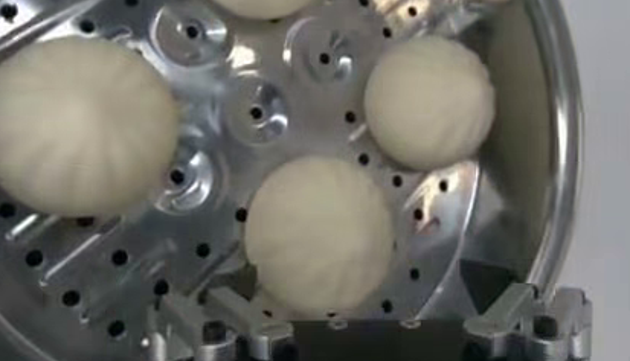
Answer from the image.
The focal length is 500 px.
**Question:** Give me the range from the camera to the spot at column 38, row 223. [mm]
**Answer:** I'd estimate 222 mm.

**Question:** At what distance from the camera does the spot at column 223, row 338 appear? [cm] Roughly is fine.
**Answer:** It's roughly 15 cm from the lens.

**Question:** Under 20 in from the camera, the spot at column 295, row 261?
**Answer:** yes

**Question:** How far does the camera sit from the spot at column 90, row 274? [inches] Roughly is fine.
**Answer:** About 9 in from the camera.

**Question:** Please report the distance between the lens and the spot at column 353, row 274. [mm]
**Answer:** About 215 mm.

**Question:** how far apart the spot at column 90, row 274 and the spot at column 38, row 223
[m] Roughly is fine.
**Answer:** It's about 0.03 m.

